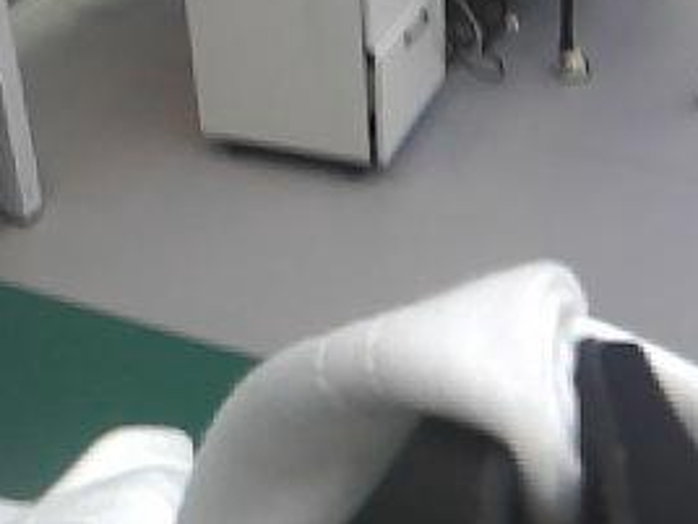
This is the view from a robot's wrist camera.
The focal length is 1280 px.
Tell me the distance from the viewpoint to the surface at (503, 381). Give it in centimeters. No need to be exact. 10
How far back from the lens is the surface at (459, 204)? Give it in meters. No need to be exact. 2.48
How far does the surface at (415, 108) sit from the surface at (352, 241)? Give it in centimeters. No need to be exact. 39
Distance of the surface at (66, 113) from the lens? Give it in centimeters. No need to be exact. 287
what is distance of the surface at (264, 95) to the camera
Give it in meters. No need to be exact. 2.56
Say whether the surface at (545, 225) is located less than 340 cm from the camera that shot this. Yes
